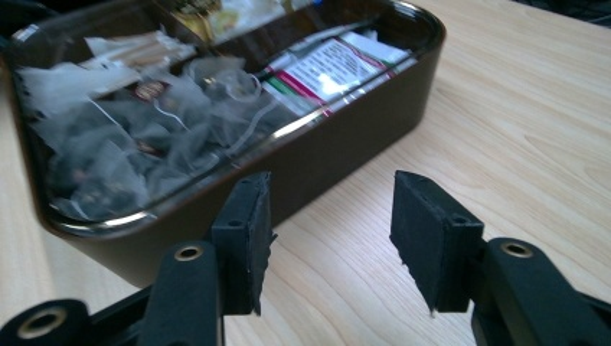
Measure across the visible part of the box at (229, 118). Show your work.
True size: about 23.3 cm
Edge pixels: (27, 167), (433, 70)
Size in the image = sqrt((433 - 27)^2 + (167 - 70)^2) = 417 px
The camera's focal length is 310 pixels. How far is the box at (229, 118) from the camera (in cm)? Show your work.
Distance from the camera = focal length * true size / size in the image = 310 * 23.3 / 417 = 17.3 cm
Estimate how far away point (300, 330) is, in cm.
15.5
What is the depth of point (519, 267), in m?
0.06
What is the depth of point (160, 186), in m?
0.15
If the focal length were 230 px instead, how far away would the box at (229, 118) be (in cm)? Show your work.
Distance from the camera = focal length * true size / size in the image = 230 * 23.3 / 417 = 12.9 cm
